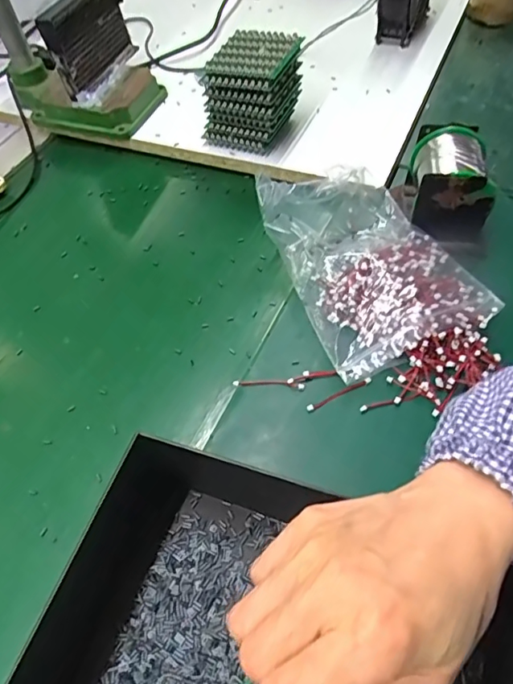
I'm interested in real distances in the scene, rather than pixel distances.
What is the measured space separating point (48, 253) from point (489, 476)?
480mm

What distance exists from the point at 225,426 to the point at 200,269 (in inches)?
7.05

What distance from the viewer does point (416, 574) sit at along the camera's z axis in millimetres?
193

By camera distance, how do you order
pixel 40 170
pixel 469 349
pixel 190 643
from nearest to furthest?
pixel 190 643 → pixel 469 349 → pixel 40 170

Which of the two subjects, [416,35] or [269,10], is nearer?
[416,35]

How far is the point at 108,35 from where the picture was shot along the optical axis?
631 mm

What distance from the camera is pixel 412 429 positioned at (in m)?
0.400

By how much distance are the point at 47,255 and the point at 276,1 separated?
0.576m

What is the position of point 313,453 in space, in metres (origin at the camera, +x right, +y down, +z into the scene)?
(0.043, 0.085, 0.391)

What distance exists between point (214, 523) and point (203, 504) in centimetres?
1.5

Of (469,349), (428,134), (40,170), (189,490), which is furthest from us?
(40,170)

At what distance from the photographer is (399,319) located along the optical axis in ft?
1.379

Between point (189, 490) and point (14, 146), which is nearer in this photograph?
point (189, 490)

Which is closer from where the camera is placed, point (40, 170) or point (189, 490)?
point (189, 490)

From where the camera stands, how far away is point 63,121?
63.5cm

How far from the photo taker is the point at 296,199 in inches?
18.73

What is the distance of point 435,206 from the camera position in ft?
1.517

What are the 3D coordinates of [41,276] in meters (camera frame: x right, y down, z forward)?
(-0.221, -0.067, 0.529)

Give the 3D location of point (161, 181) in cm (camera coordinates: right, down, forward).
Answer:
(-11.1, -18.6, 59.8)

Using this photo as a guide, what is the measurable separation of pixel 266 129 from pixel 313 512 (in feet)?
1.460

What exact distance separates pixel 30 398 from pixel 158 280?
0.162 meters

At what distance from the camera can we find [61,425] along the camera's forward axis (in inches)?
16.43
